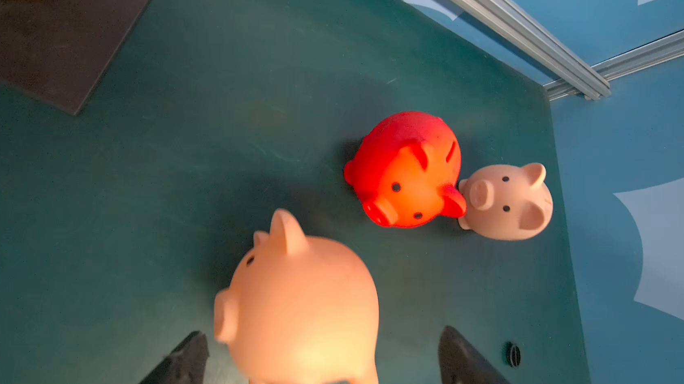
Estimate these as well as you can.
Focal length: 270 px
Moving the peach piggy bank @ (297, 305) only sideways to close the gap with the red piggy bank @ (403, 168), does it go right or left?
right
Suppose the peach piggy bank @ (297, 305) was accidentally set down in the red piggy bank @ (403, 168)'s spot. To return it, should it go left or right in this view?
left
